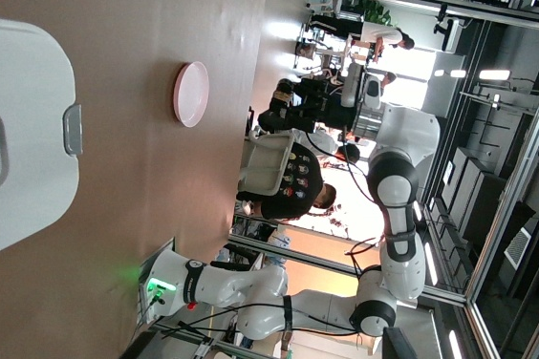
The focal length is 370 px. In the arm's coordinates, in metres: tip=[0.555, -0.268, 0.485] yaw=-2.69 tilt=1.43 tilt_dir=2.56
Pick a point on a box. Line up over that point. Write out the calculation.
Box: at (27, 144)
Spot straight below the gripper: left of the image
Error right in the image ≈ 0.132 m
Error up in the image ≈ -0.155 m
Image right, in the arm's axes = (cos(yaw), sin(yaw)) = (cos(-2.69), sin(-2.69)) = (-0.900, -0.436)
Image up, in the arm's axes = (-sin(yaw), cos(yaw)) = (0.436, -0.900)
Move = error right × image right + error up × image up = 0.132 × (-0.900, -0.436) + (-0.155) × (0.436, -0.900) = (-0.186, 0.082) m
Target = tip + move = (0.555, -0.268) + (-0.186, 0.082) = (0.369, -0.186) m
Length of the move = √((-0.186)² + 0.082²) = 0.203 m
Lined up before moving (within 0.02 m)? 0.203 ≥ 0.02, so no
